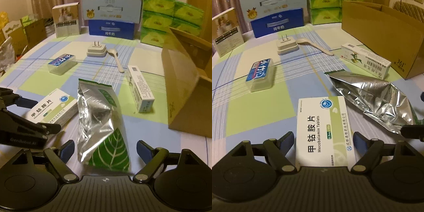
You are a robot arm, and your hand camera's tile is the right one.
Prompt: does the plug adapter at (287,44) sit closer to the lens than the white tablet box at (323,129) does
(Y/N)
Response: N

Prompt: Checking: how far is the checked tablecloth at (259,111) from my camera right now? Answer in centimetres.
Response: 20.9 cm

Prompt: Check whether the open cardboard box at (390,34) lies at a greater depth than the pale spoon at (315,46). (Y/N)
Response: N

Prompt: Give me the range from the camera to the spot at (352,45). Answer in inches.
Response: 10.4 in

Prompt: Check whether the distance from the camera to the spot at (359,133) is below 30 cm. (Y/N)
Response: Y

